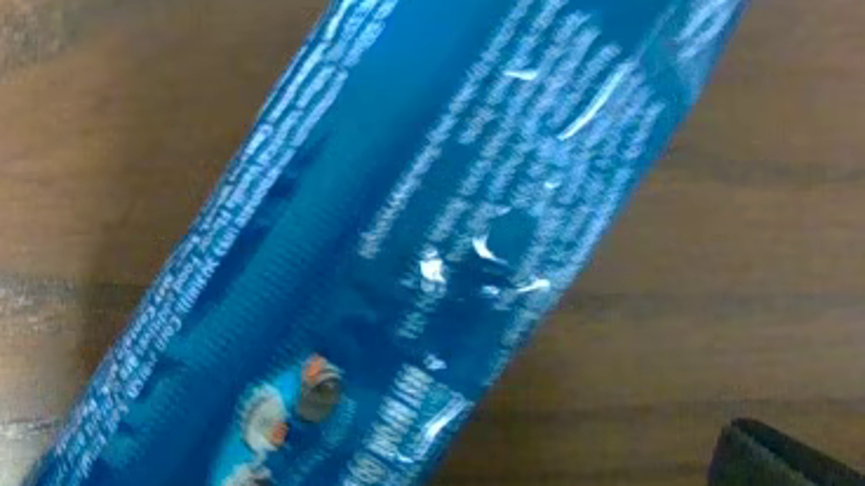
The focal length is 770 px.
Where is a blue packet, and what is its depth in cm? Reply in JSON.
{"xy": [487, 90], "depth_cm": 8.5}
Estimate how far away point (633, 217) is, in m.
0.126
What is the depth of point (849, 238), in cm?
12.9
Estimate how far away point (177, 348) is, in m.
0.083
